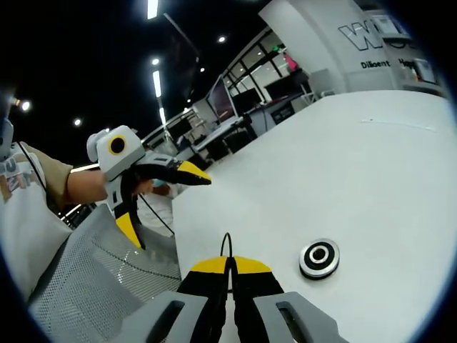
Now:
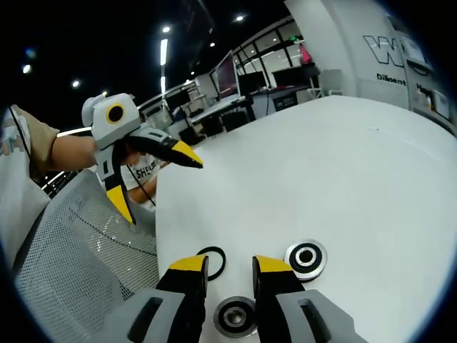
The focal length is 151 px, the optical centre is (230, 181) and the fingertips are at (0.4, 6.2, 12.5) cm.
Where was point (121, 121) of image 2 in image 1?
[124, 152]
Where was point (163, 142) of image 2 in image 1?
[168, 165]
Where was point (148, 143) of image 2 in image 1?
[155, 170]
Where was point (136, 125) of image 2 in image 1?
[140, 154]
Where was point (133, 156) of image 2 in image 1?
[143, 184]
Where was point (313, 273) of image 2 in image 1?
[326, 269]
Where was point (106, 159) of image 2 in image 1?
[115, 190]
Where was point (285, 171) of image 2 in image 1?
[292, 180]
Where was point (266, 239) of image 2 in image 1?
[282, 245]
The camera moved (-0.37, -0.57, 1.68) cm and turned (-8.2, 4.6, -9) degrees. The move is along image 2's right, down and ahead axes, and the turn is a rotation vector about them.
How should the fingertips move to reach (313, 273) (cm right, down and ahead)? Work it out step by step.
In image 1: (326, 269)
Lens distortion: too large to triangulate
Depth: about 9.8 cm
Right of the camera: about 7.2 cm
Down from the camera: about 8.0 cm
Offset = (right, down, depth) - fingertips = (7.2, 8.0, 9.8) - (0.4, 6.2, 12.5) = (6.8, 1.8, -2.7) cm
Would the fingertips close on that exact spot? no
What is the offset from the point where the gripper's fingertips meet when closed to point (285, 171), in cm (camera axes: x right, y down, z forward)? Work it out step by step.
In image 1: (292, 180)
Lens distortion: small
With the camera's turn undone = (292, 180) rotated by (8.2, -4.6, 9) degrees = (280, 167)
Shift in x = 280 - 285 = -5 px, too small to triangulate
Depth: about 25.9 cm
Right of the camera: about 10.1 cm
Down from the camera: about -1.9 cm
Offset = (right, down, depth) - fingertips = (10.1, -1.9, 25.9) - (0.4, 6.2, 12.5) = (9.7, -8.1, 13.4) cm
Would the fingertips close on that exact spot? no
